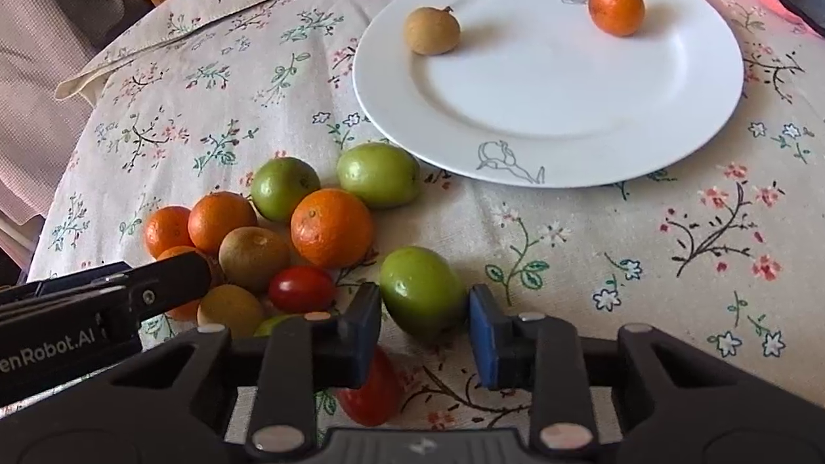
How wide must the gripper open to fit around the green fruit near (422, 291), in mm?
26 millimeters
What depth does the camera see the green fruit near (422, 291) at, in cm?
15.6 centimeters
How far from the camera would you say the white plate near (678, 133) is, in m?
0.183 meters
